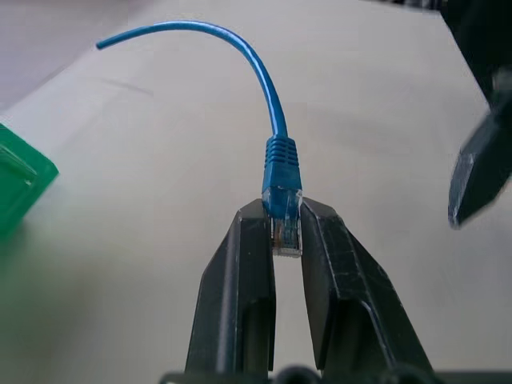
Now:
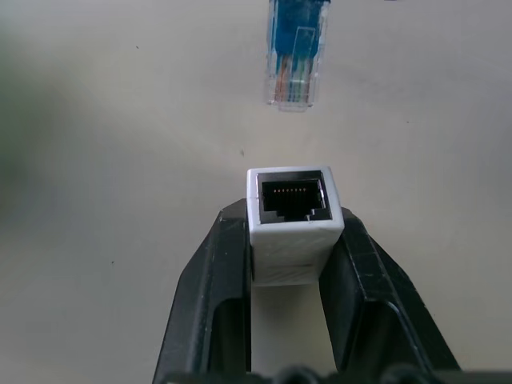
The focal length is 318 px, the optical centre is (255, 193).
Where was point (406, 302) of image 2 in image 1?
on the gripper
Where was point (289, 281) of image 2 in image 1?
out of view
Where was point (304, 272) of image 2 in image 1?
out of view
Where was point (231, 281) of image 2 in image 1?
on the gripper
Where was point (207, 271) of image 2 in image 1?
on the gripper
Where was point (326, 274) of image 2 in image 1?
on the gripper
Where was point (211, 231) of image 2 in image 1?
on the gripper
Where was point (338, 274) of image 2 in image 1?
on the gripper
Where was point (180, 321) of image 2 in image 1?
on the gripper
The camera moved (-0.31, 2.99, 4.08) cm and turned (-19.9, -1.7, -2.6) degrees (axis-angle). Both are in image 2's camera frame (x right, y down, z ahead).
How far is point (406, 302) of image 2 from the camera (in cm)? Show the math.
Same point in image 1: it moves with the camera, so can't triangulate
Depth ≈ 6.2 cm
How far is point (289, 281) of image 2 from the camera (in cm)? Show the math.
Same point in image 1: out of view, so can't triangulate
Depth ≈ 8.7 cm
